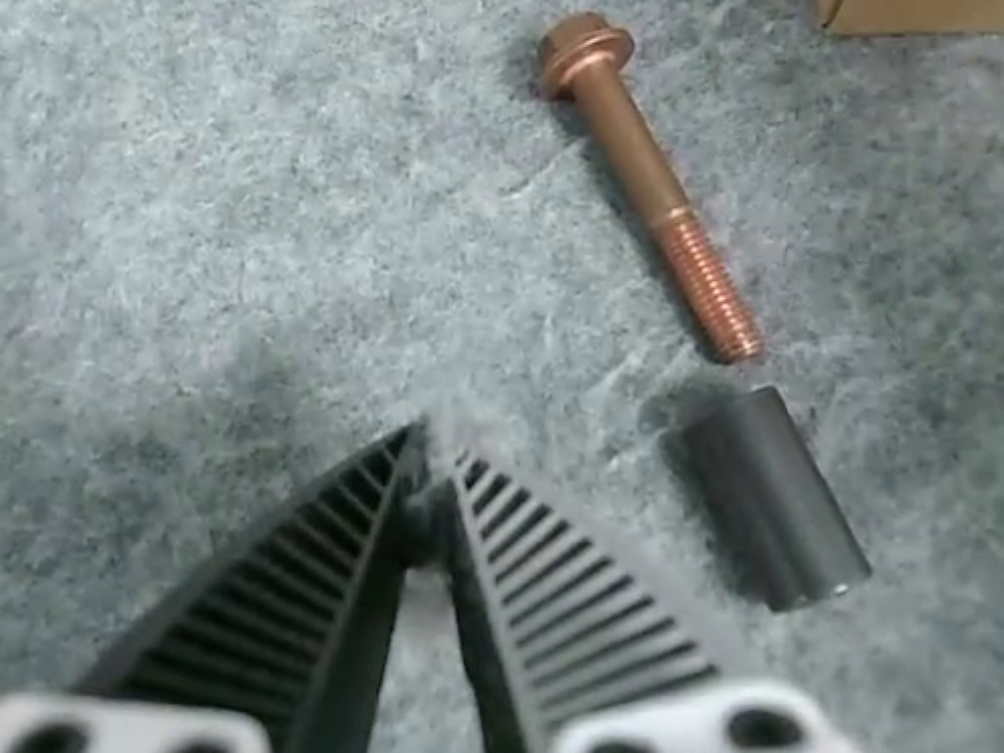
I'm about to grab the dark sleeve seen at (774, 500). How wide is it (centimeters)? About 1.9 centimetres.
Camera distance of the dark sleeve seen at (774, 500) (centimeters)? About 14.7 centimetres.
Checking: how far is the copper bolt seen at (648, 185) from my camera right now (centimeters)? About 17.1 centimetres.
